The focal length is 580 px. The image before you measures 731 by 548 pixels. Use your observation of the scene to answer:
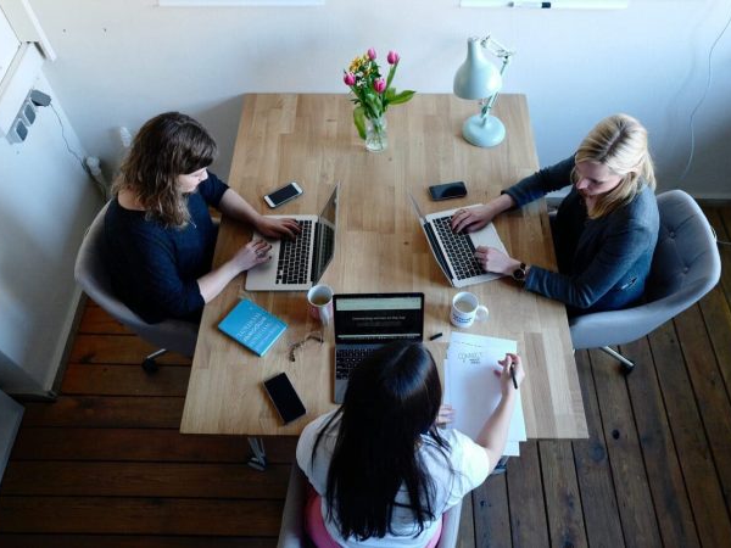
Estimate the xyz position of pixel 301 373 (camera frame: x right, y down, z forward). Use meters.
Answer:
(-0.17, 0.27, 1.58)

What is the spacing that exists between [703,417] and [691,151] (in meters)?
1.21

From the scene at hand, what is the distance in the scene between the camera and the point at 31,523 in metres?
2.16

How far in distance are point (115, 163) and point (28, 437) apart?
1.27m

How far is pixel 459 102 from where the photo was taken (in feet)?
7.20

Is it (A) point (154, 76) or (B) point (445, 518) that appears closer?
(B) point (445, 518)

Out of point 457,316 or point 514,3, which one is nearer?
point 457,316

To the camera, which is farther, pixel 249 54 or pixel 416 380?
pixel 249 54

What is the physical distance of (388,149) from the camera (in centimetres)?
208

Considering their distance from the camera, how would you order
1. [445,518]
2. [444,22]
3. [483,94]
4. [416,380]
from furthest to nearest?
[444,22] → [483,94] → [445,518] → [416,380]

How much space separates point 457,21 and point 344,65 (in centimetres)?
47

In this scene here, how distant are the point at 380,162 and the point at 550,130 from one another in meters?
0.98

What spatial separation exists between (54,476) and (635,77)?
2803 millimetres

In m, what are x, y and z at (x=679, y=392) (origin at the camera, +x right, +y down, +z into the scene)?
(1.30, 0.49, 2.36)

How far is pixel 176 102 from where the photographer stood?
2.48 m

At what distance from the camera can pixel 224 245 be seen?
1.87 m

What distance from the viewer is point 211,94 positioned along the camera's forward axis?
7.97 ft

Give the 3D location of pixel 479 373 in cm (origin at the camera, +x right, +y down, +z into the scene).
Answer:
(31, 27, 157)

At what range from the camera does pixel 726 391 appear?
2361mm

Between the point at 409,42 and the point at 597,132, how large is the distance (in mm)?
934

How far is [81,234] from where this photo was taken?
8.70 ft

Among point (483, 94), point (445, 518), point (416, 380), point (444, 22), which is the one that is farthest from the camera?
point (444, 22)

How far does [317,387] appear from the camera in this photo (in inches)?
61.3
